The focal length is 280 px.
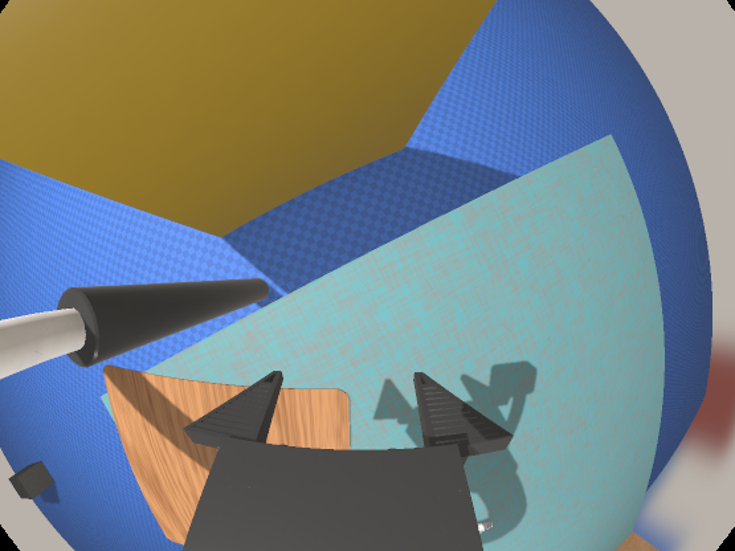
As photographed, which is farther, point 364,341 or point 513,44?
point 513,44

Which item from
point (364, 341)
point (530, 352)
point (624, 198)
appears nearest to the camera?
point (364, 341)

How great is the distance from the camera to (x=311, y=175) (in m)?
0.909

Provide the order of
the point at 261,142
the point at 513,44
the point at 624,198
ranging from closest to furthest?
1. the point at 624,198
2. the point at 261,142
3. the point at 513,44

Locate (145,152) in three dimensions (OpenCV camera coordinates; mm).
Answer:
(-383, -208, 338)

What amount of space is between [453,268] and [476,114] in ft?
4.173

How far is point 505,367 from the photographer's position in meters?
0.259

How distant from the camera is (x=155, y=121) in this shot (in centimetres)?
29.3

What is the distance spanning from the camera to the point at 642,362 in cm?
30.2

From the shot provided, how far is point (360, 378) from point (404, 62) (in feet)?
1.972

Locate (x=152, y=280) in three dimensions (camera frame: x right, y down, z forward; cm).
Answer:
(-93.3, 2.6, 96.3)

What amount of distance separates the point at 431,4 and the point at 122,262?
1452 mm

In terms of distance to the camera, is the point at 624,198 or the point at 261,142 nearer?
the point at 624,198

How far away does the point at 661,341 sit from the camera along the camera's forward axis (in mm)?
313

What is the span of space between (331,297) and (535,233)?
225 mm

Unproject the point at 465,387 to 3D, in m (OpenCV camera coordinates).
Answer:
(0.098, 0.113, 0.254)

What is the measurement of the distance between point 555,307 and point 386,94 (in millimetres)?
604

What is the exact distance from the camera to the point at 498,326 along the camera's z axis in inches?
10.14

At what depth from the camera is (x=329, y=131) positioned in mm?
658

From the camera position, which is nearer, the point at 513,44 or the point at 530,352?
the point at 530,352

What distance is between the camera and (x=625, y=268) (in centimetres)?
28.9

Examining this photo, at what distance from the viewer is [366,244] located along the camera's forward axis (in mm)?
1078

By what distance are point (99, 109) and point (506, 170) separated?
4.711 feet
